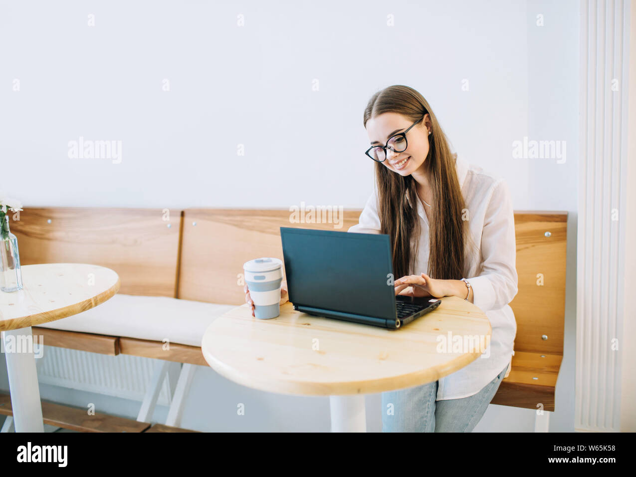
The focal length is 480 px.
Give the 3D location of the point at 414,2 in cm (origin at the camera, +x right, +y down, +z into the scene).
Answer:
(39, -97, 196)

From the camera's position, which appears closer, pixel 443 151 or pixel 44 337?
pixel 443 151

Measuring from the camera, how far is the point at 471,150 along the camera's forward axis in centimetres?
195

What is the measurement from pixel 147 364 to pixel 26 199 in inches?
50.3

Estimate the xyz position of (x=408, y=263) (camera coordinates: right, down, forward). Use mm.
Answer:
(280, 77, 1484)

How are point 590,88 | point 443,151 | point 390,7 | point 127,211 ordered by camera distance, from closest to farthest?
point 443,151, point 590,88, point 390,7, point 127,211

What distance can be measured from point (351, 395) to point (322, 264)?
0.98 ft

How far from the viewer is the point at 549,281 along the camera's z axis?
1.78 metres

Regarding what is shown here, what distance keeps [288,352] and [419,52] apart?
1.51 metres

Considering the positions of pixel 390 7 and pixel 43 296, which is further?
pixel 390 7

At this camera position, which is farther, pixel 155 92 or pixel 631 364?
pixel 155 92

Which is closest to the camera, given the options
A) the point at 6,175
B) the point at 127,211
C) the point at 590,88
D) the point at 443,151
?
the point at 443,151

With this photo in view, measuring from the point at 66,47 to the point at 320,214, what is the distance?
175 centimetres

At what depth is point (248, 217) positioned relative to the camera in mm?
2220

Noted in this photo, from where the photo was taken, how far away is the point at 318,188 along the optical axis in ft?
7.33

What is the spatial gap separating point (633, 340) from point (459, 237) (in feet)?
2.98

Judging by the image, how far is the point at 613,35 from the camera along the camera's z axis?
1600 mm

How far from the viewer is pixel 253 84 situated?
2.28 meters

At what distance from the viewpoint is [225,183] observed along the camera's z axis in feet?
7.86

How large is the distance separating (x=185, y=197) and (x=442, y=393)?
1.69 metres

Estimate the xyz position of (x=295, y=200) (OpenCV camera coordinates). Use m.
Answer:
(-0.11, -0.18, 2.28)

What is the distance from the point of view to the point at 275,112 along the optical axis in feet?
7.39

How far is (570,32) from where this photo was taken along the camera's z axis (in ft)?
5.72
